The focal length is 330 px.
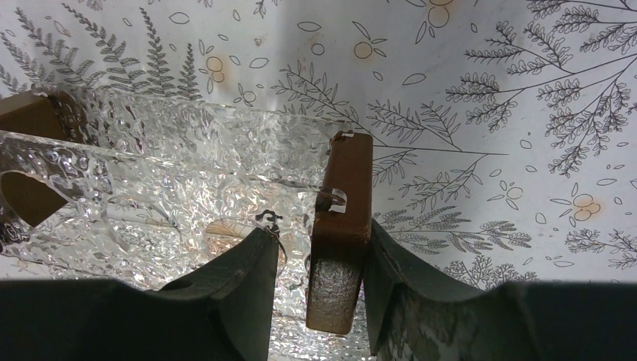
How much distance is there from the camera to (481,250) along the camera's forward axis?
0.206 meters

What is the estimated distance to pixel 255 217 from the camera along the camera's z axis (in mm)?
120

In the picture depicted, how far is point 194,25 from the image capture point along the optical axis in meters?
0.166

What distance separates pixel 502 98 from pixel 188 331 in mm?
172

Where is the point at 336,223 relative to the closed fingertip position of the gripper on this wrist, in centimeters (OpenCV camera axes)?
(0.6, -0.6, -4.5)

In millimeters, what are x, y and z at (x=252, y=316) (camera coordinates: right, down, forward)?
(-18, 33, 82)

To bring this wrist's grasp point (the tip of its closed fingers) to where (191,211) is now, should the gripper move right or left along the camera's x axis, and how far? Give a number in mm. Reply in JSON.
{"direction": "left", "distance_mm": 48}

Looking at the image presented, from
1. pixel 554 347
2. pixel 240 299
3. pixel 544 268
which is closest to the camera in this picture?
pixel 554 347

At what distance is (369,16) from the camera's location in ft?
0.505

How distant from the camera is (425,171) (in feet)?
0.610

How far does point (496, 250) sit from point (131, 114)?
0.233 metres

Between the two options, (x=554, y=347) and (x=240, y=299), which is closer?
(x=554, y=347)

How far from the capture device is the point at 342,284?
0.369ft

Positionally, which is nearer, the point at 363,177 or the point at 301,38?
the point at 363,177

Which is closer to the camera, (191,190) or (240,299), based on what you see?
(240,299)

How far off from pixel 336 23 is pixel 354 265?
0.116 metres

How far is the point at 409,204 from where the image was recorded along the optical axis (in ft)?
0.647

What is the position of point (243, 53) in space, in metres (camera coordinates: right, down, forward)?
(-0.041, -0.068, 0.170)

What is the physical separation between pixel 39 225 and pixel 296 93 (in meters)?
0.136

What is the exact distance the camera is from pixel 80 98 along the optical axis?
0.179m

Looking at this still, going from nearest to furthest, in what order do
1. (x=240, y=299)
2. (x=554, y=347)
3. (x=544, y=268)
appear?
(x=554, y=347) < (x=240, y=299) < (x=544, y=268)

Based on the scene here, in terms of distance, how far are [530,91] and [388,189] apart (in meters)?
0.088

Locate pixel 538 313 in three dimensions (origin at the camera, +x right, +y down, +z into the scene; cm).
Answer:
(2.1, 1.3, 3.2)

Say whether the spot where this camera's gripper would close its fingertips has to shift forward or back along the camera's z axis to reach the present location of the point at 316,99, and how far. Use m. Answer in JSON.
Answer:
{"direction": "forward", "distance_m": 0.026}

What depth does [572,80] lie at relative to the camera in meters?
0.155

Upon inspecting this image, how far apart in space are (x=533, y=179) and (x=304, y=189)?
5.60 inches

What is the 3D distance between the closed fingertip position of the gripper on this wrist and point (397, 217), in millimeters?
72
